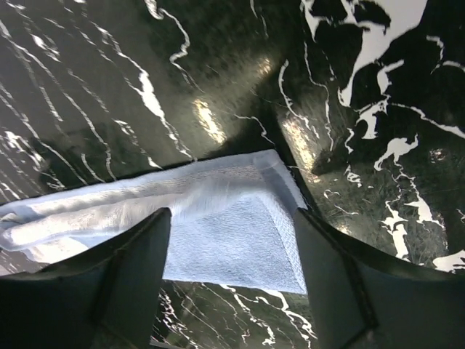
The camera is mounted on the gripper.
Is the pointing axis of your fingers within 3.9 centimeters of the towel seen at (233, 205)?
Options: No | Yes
Yes
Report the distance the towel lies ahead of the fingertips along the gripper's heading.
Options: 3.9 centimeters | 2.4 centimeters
2.4 centimeters
